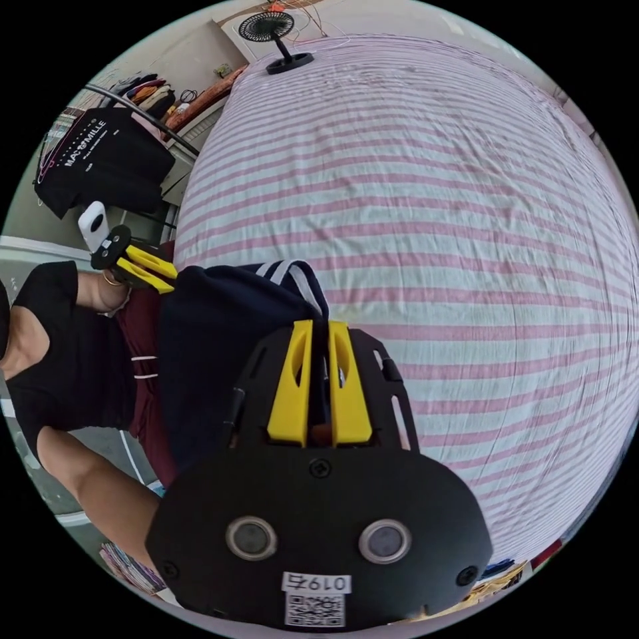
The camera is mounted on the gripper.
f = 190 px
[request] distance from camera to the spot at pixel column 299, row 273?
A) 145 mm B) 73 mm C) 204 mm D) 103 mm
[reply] C)
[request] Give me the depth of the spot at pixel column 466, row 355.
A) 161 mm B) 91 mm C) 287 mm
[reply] A)
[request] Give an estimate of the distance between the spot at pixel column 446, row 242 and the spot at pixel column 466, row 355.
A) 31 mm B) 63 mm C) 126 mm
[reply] C)
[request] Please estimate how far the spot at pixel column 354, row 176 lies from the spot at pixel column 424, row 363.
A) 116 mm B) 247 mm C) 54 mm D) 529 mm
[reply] B)
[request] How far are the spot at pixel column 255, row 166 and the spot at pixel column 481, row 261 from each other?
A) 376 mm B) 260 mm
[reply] A)
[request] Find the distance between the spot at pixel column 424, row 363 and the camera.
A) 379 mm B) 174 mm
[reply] B)
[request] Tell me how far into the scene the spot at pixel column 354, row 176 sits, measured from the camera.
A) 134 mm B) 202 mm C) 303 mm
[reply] B)
